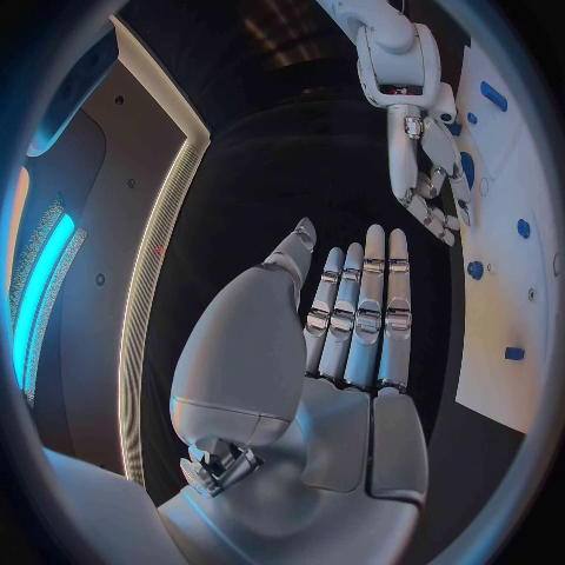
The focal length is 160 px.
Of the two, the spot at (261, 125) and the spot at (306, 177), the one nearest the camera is the spot at (306, 177).
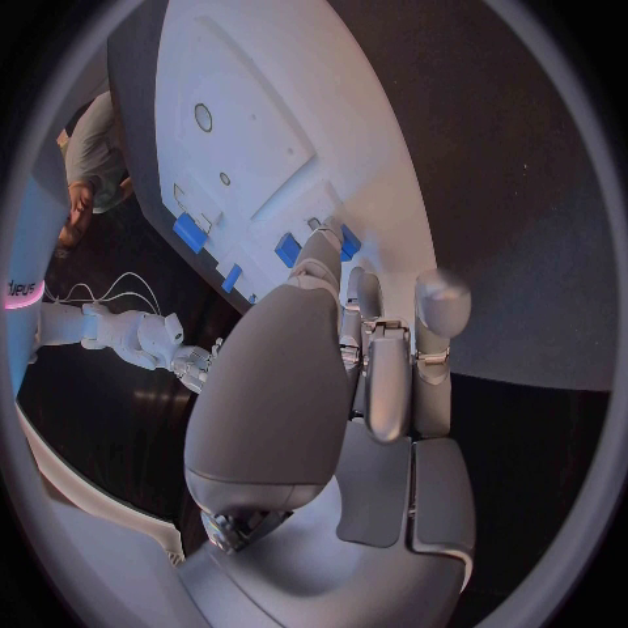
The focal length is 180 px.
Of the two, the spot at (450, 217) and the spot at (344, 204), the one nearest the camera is the spot at (450, 217).
